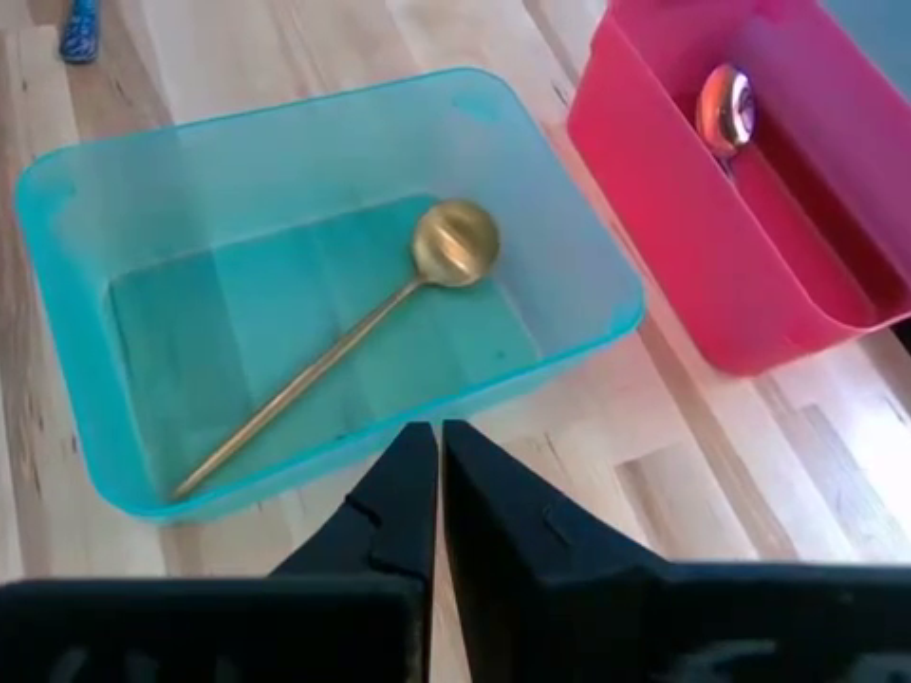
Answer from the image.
So how long's the silver-bowled utensil?
(A) 53 mm (B) 26 mm
Answer: (A)
depth check: the gold spoon vs the pink bin, which is farther
(A) the gold spoon (B) the pink bin
Answer: (B)
Compute the depth of the silver-bowled utensil in camera coordinates.
(A) 343 mm (B) 160 mm
Answer: (A)
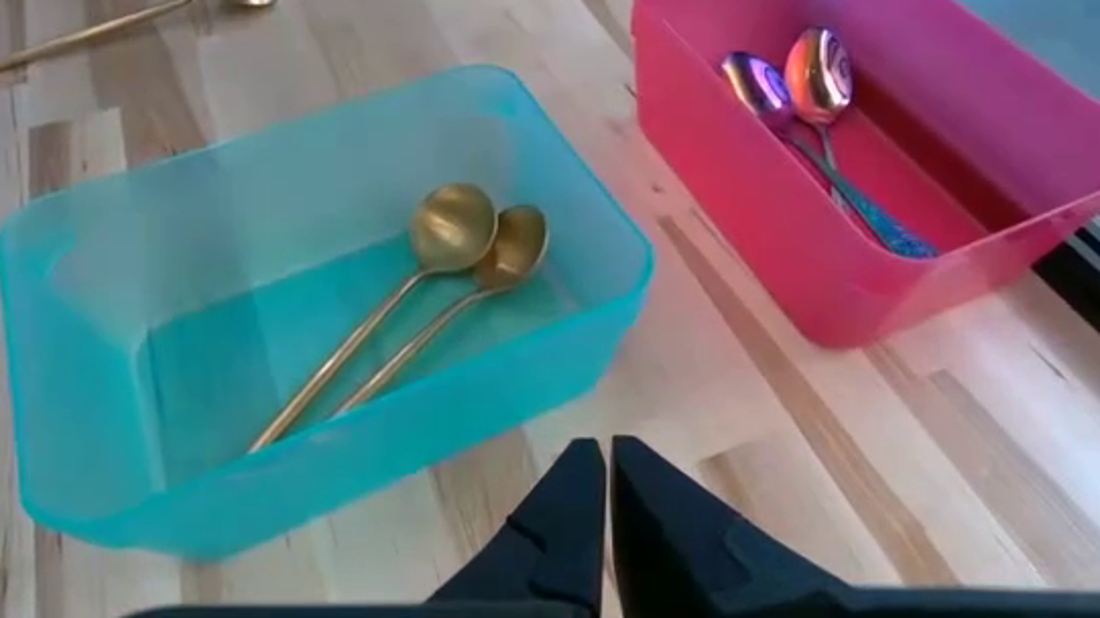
Compute the depth of the green bin in camera coordinates.
(A) 465 mm (B) 98 mm (C) 165 mm (D) 277 mm
Answer: (D)
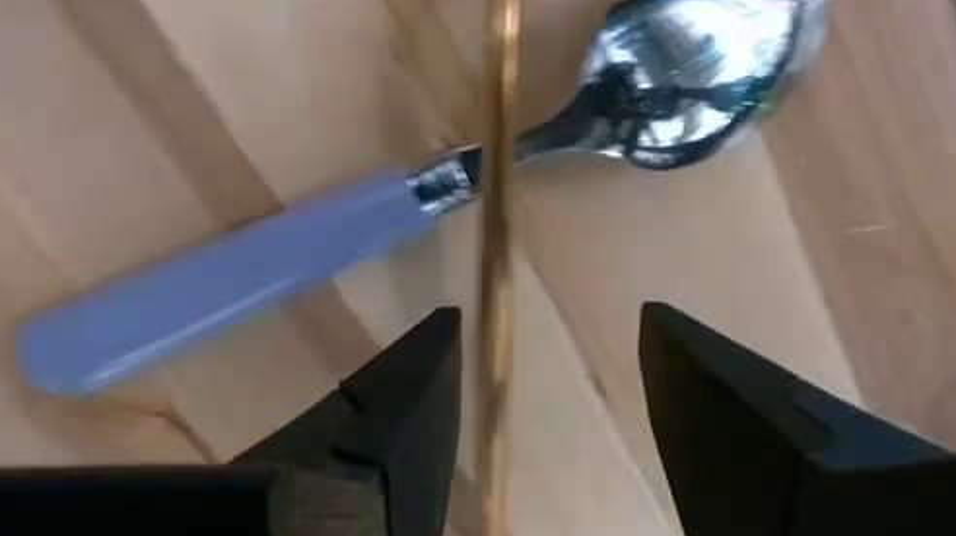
Compute the depth of the lavender handle in camera coordinates.
(A) 47 mm (B) 115 mm (C) 73 mm (D) 179 mm
Answer: (B)
